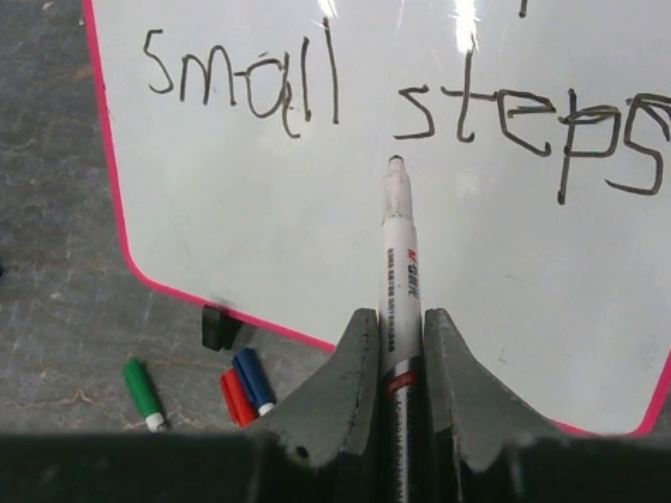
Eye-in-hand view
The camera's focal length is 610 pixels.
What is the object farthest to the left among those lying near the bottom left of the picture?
It is a green marker with a white end.

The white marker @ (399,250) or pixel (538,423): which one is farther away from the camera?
white marker @ (399,250)

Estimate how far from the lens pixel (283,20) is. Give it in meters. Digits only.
0.302

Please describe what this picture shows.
A gripper holds a white marker over a pink-edged whiteboard bearing the handwritten words "small steps", with green, red and blue markers and a small black object lying on the grey surface beside it.

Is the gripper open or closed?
The gripper is closed around an object.

